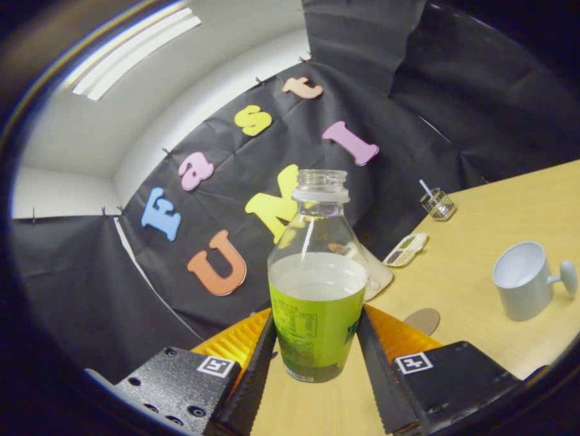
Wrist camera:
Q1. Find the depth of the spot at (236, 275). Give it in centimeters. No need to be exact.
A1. The camera is 88 cm from the spot at (236, 275).

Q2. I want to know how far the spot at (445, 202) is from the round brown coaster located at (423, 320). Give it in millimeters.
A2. It comes to 487 mm.

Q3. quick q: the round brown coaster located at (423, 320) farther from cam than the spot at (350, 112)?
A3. No.

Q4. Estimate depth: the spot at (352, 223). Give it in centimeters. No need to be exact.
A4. Depth: 84 cm.

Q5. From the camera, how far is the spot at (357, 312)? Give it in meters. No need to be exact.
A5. Roughly 0.11 m.

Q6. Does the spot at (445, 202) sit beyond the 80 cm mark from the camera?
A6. No.

